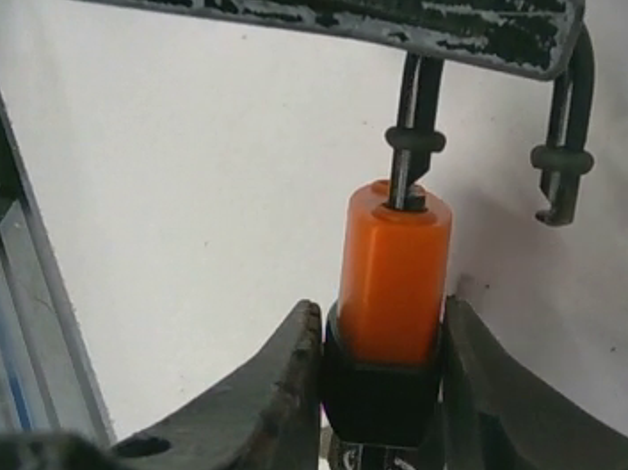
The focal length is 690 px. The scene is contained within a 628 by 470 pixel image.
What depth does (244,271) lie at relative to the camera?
0.223 m

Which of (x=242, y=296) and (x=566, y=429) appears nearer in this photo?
(x=566, y=429)

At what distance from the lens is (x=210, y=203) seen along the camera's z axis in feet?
0.777

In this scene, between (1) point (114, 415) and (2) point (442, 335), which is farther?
(1) point (114, 415)

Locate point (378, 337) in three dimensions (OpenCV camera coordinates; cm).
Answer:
(1.2, 1.8, 12.4)

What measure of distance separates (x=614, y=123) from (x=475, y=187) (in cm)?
3.7

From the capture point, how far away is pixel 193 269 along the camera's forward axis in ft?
0.791

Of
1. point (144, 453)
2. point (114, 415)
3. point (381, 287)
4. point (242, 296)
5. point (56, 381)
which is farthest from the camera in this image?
point (56, 381)

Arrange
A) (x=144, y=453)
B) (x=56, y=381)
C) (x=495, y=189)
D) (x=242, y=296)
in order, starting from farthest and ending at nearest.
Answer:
(x=56, y=381) > (x=242, y=296) > (x=495, y=189) > (x=144, y=453)

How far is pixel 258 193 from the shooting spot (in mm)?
221

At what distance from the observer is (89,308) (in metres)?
0.284

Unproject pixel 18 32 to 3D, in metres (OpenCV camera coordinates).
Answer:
(-0.137, -0.095, 0.339)

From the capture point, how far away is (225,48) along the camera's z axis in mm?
236

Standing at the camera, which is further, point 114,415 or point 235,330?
point 114,415

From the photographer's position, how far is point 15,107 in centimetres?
33.7

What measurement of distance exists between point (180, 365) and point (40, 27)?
17.9 cm

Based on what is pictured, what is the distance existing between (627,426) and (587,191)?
51 mm

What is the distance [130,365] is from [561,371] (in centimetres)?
16.7

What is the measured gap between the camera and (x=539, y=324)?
154 millimetres

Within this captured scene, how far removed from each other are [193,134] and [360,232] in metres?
0.138

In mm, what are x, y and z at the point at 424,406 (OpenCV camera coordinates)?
(21, 32, 127)

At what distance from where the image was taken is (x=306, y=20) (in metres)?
0.093

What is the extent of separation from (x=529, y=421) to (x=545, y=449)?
11mm
